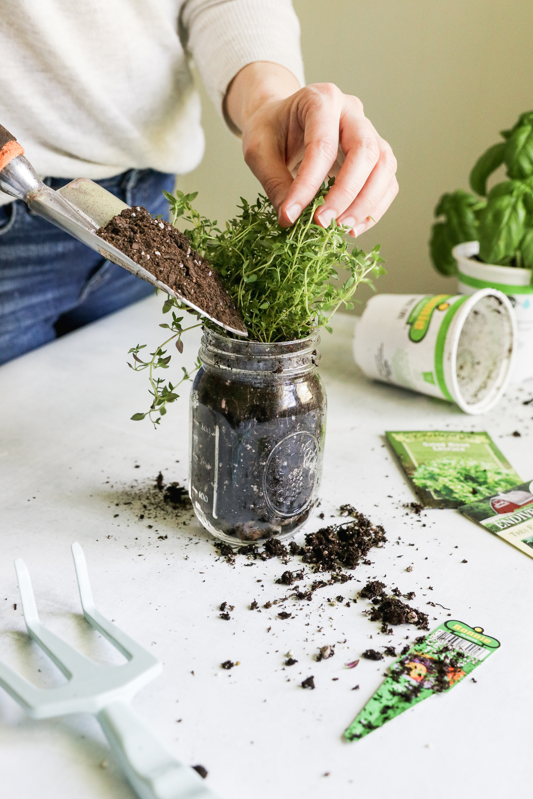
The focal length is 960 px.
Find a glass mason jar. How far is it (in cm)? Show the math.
Location: (256, 437)
Edge pixels: (249, 541), (260, 343)
Span in pixels = √((260 − 249)² + (541 − 343)²) = 198 px
Actual span ≈ 11.6 cm
Distance = focal length × actual span ÷ span in pixels = 960 × 11.6 ÷ 198 = 56.2 cm
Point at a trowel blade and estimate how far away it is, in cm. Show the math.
Location: (93, 216)
Edge pixels: (45, 188), (244, 335)
Span in pixels = √((244 − 45)² + (335 − 188)²) = 247 px
Actual span ≈ 13.9 cm
Distance = focal length × actual span ÷ span in pixels = 960 × 13.9 ÷ 247 = 54.0 cm
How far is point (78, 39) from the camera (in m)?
0.743
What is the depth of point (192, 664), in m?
0.500
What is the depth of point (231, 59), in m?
0.756
